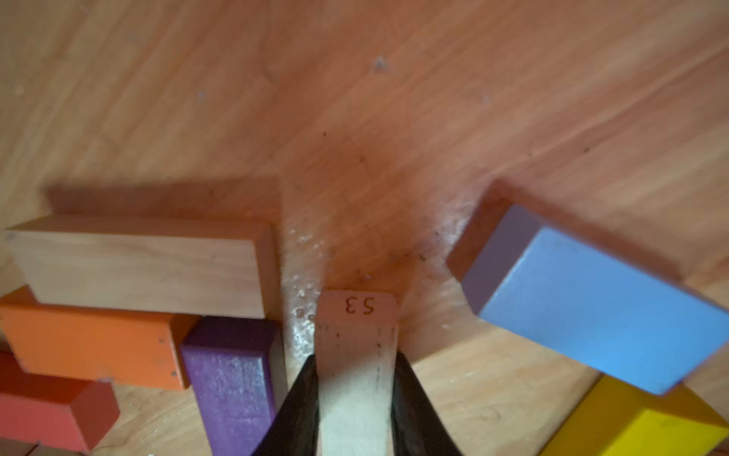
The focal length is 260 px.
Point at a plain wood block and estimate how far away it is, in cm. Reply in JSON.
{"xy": [160, 265], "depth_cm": 7.6}
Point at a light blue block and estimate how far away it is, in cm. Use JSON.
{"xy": [548, 287], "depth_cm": 6.6}
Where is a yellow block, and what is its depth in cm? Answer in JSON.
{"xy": [624, 421], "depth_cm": 8.3}
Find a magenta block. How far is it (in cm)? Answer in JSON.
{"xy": [231, 350], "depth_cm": 8.6}
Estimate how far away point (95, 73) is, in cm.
7.0
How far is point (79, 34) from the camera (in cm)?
6.6
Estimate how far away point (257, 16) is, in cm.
6.2
